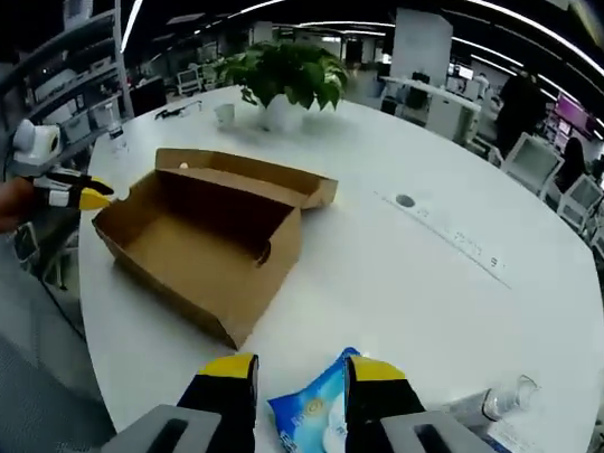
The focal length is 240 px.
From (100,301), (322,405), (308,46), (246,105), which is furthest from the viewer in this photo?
(246,105)

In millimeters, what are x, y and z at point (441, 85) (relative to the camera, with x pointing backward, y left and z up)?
(-3691, -2886, 3027)

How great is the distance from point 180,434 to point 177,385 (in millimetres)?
216

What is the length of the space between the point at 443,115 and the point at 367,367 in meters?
3.17

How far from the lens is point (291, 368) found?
21.6 centimetres

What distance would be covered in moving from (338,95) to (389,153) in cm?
21.3

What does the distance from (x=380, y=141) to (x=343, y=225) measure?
0.43 metres

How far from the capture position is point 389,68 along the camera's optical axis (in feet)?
14.04

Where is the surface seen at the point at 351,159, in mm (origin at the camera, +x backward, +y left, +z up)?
(-562, -122, 167)

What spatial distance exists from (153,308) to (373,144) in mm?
656

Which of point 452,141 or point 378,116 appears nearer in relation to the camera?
point 378,116

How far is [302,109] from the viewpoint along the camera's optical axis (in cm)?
67.6

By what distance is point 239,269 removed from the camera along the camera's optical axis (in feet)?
1.02

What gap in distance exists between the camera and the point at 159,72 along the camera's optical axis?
3.97 meters

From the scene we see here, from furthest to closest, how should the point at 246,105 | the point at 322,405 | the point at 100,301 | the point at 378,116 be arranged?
the point at 246,105, the point at 378,116, the point at 100,301, the point at 322,405

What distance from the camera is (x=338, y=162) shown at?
0.54 metres

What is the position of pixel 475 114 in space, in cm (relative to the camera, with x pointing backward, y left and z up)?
(-218.8, -221.5, 149.7)

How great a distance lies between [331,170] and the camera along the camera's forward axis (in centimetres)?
51.4

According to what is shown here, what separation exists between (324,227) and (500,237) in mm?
385

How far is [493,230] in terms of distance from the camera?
38.8cm

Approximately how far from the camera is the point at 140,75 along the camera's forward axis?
3.75 meters

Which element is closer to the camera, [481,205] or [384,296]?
[384,296]
